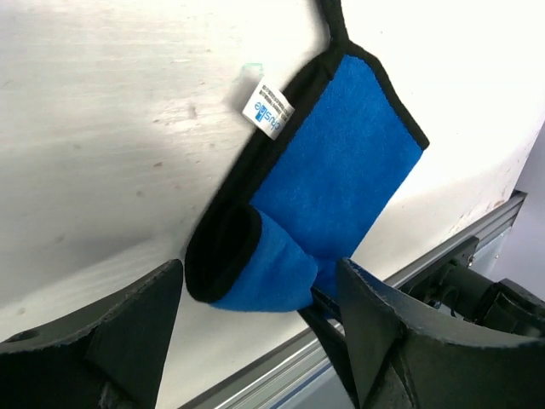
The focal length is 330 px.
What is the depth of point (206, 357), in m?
0.234
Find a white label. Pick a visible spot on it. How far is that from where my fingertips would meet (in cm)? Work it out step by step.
Where the fingertips would meet: pixel (259, 262), depth ~ 14.8 cm
White label: pixel (267, 110), depth ~ 17.6 cm
Ahead = object depth - fingertip depth = 17.6 - 14.8 = 2.8 cm
Right of the fingertips ~ 0.3 cm
Down from the fingertips ~ -7.6 cm
Straight-line distance = sqrt(ahead**2 + right**2 + down**2) = sqrt(2.8**2 + 0.3**2 + (-7.6)**2) = 8.1 cm
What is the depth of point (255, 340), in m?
0.263
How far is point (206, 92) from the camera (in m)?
0.151
